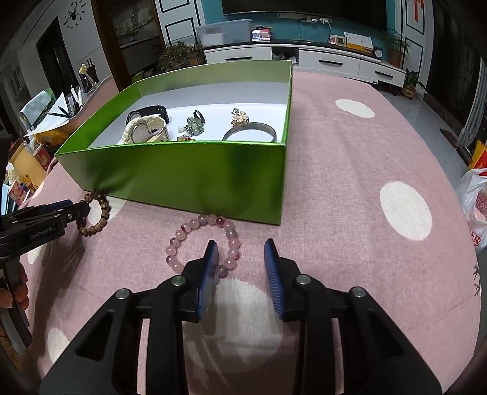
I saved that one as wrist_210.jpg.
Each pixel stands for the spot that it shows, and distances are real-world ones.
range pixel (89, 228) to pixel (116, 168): 0.090 m.
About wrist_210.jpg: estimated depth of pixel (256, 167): 0.095 m.
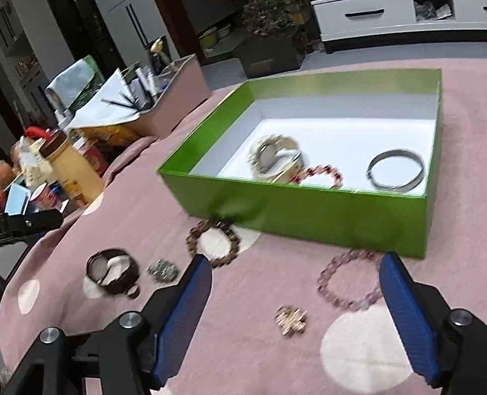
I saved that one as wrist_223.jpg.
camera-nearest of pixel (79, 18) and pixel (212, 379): Pixel (212, 379).
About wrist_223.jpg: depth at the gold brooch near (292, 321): 0.216 m.
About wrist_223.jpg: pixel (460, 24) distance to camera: 1.193 m.
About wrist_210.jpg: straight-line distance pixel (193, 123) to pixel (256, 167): 0.167 m.
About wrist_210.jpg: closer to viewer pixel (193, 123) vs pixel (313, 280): Pixel (313, 280).
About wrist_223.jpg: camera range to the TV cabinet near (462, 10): 1.130 m.
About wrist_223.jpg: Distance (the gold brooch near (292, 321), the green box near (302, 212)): 0.088 m.
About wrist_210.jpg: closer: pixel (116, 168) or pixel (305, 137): Pixel (116, 168).
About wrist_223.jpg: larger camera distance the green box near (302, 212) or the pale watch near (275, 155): The pale watch.
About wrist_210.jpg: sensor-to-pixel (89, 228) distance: 0.154 m.
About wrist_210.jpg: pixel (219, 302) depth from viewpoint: 0.110 m.
